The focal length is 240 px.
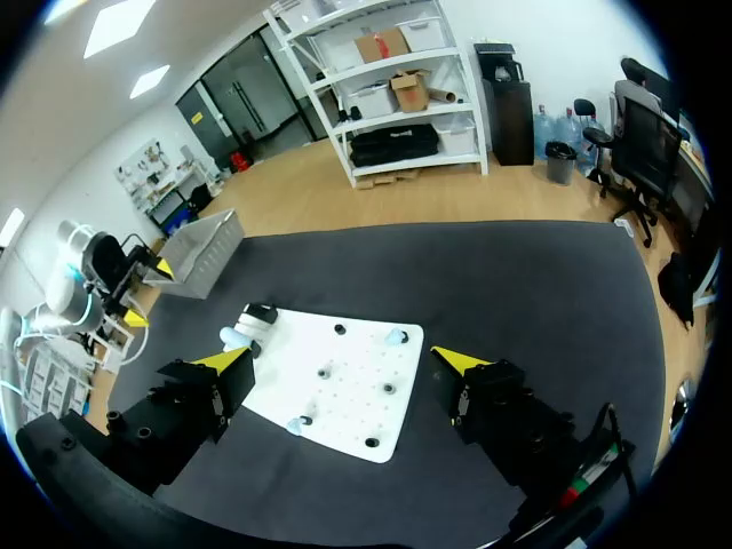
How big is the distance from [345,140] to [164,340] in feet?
6.451

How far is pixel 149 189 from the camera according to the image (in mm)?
2898

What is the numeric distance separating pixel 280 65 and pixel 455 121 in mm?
2635

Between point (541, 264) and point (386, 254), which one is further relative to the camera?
point (386, 254)

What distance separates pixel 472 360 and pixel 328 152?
3175mm

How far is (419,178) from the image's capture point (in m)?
1.762

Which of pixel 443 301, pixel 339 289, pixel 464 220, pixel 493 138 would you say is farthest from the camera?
pixel 493 138

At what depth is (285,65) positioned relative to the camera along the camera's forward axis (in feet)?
7.896

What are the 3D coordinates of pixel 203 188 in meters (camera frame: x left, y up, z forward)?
(2.629, 1.412, 3.590)

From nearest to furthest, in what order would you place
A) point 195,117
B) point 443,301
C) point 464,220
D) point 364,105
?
point 443,301 < point 464,220 < point 364,105 < point 195,117

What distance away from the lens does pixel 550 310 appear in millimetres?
208

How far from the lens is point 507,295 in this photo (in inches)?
9.72

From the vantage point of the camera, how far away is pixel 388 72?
1436 millimetres

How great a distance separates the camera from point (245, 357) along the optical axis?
0.304ft

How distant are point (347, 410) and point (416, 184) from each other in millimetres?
1757

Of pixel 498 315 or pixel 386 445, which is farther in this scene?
pixel 498 315

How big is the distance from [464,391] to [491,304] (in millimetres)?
218

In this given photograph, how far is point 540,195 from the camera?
3.882ft

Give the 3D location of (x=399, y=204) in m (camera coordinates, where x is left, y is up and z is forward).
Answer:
(-0.345, 0.441, 1.637)

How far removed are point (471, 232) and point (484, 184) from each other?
1.452 meters

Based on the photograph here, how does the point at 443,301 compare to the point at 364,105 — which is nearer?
the point at 443,301

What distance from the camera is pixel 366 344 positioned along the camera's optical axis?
0.275 metres

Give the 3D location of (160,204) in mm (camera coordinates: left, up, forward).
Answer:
(3105, 1032, 2974)
